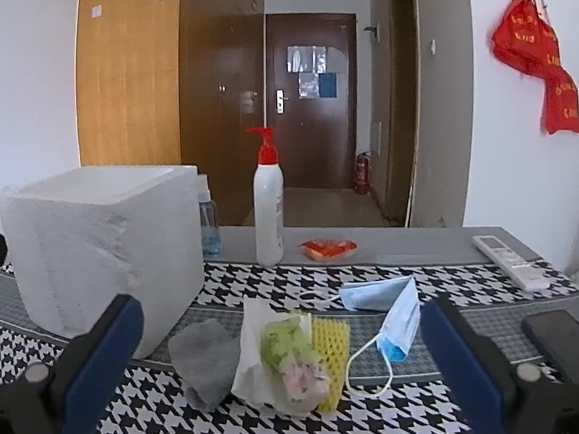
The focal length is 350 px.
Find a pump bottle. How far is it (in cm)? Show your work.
Pixel: (268, 205)
Edge pixels: (265, 127), (272, 265)
Apparent span = √((272 - 265)² + (265 - 127)²) = 138 px
Actual span ≈ 19.9 cm
Depth = focal length · actual span / apparent span = 350 · 19.9 / 138 = 50.5 cm
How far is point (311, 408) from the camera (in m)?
0.232
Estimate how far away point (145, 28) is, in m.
1.397
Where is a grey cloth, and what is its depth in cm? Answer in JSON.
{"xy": [207, 359], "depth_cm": 28.3}
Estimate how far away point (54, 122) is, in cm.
136.9
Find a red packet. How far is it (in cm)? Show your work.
Pixel: (330, 249)
Edge pixels: (304, 253), (356, 244)
Apparent span = √((356 - 304)² + (253 - 244)²) = 53 px
Actual span ≈ 8.1 cm
Depth = focal length · actual span / apparent span = 350 · 8.1 / 53 = 53.5 cm
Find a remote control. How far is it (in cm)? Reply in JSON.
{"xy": [510, 262], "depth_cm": 44.1}
